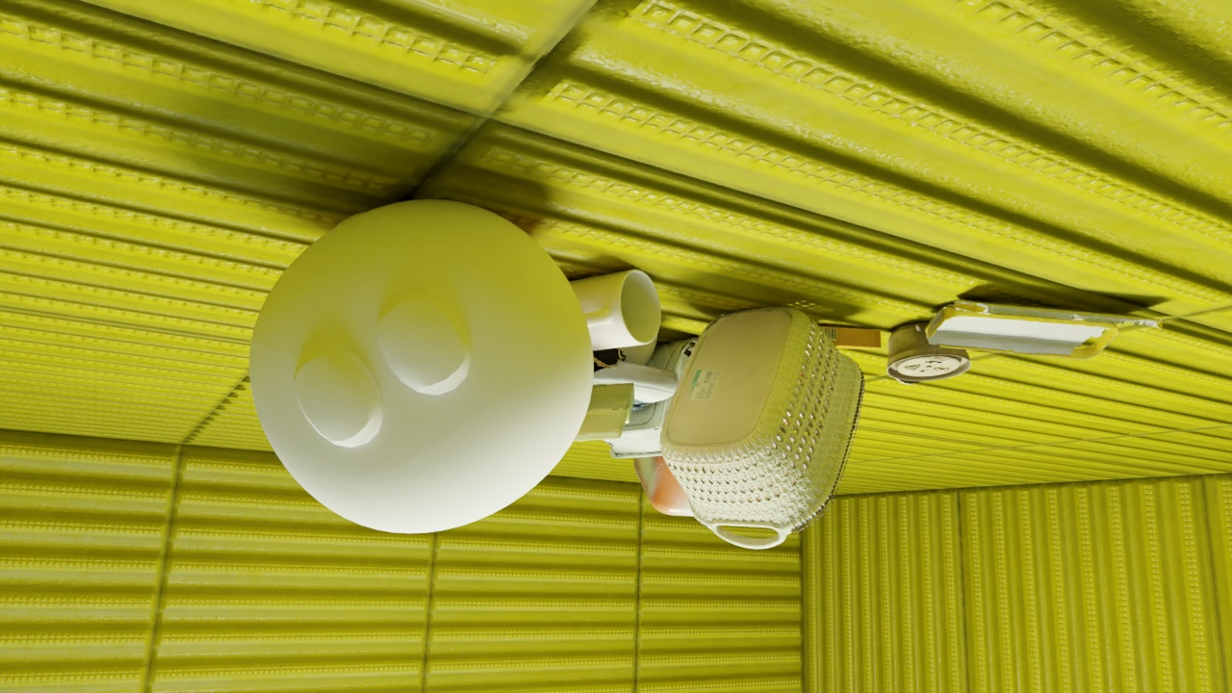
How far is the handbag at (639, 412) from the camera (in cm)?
117.2
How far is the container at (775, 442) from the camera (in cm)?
96.3
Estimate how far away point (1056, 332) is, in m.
0.915
